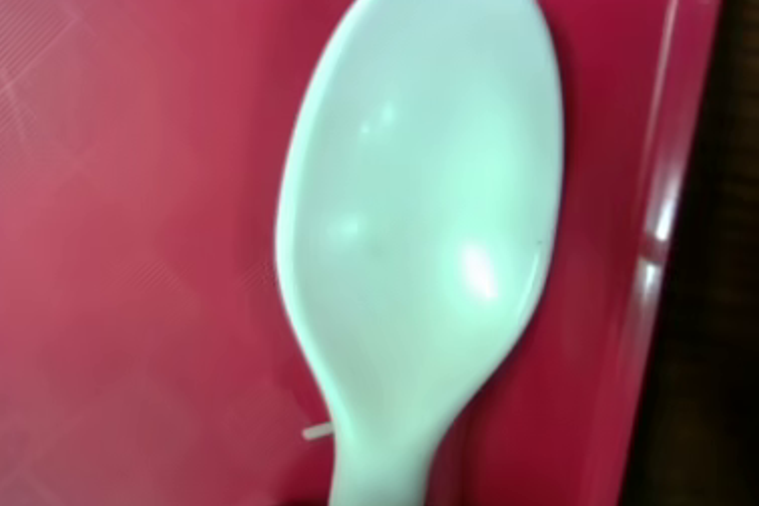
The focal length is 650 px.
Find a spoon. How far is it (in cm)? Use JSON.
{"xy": [418, 207], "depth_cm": 7.9}
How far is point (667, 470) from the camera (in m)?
0.096
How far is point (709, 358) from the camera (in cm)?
9.2
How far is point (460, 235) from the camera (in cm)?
8.0
